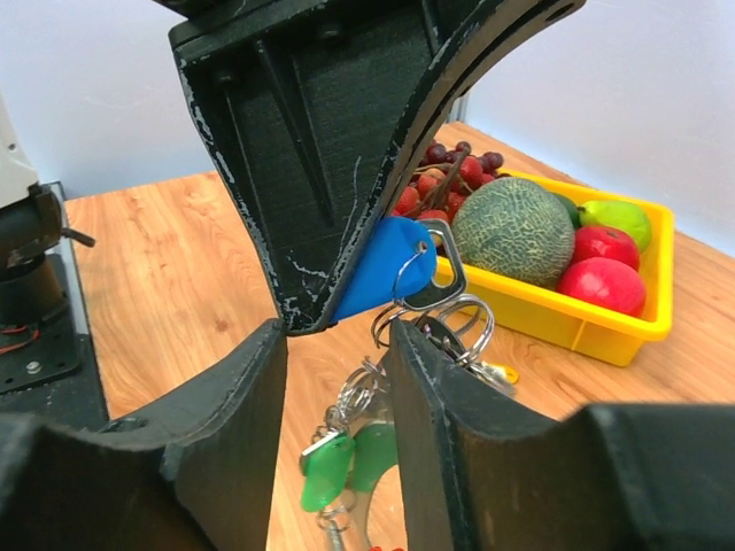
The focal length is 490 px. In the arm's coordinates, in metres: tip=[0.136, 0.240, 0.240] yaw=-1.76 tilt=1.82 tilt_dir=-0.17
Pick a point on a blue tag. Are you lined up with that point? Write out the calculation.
Blue tag: pixel (400, 235)
Going straight down, the gripper lands at: (320, 332)
Offset right in the image ≈ 0.022 m
Offset up in the image ≈ 0.003 m
Image right, in the arm's axes = (cos(yaw), sin(yaw)) = (cos(-1.76), sin(-1.76)) = (-0.188, -0.982)
Image up, in the arm's axes = (-sin(yaw), cos(yaw)) = (0.982, -0.188)
Move = offset right × image right + offset up × image up = 0.022 × (-0.188, -0.982) + 0.003 × (0.982, -0.188) = (-0.001, -0.022) m
Goal = tip + move = (0.136, 0.240) + (-0.001, -0.022) = (0.135, 0.218) m
Length of the move = √((-0.001)² + (-0.022)²) = 0.022 m
Lined up (within 0.02 m)? 0.022 ≥ 0.02, so no
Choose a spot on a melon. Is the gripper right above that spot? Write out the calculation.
Melon: pixel (511, 223)
Going straight down, the gripper lands at: (320, 332)
Offset right in the image ≈ 0.163 m
Offset up in the image ≈ 0.285 m
Image right, in the arm's axes = (cos(yaw), sin(yaw)) = (cos(-1.76), sin(-1.76)) = (-0.188, -0.982)
Image up, in the arm's axes = (-sin(yaw), cos(yaw)) = (0.982, -0.188)
Move = offset right × image right + offset up × image up = 0.163 × (-0.188, -0.982) + 0.285 × (0.982, -0.188) = (0.249, -0.214) m
Goal = tip + move = (0.136, 0.240) + (0.249, -0.214) = (0.385, 0.026) m
Length of the move = √(0.249² + (-0.214)²) = 0.328 m
Lined up (within 0.02 m)? 0.328 ≥ 0.02, so no
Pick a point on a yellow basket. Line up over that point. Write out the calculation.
Yellow basket: pixel (596, 332)
Going straight down, the gripper lands at: (320, 332)
Offset right in the image ≈ 0.237 m
Offset up in the image ≈ 0.214 m
Image right, in the arm's axes = (cos(yaw), sin(yaw)) = (cos(-1.76), sin(-1.76)) = (-0.188, -0.982)
Image up, in the arm's axes = (-sin(yaw), cos(yaw)) = (0.982, -0.188)
Move = offset right × image right + offset up × image up = 0.237 × (-0.188, -0.982) + 0.214 × (0.982, -0.188) = (0.166, -0.273) m
Goal = tip + move = (0.136, 0.240) + (0.166, -0.273) = (0.302, -0.033) m
Length of the move = √(0.166² + (-0.273)²) = 0.320 m
Already lined up (within 0.02 m)? 0.320 ≥ 0.02, so no
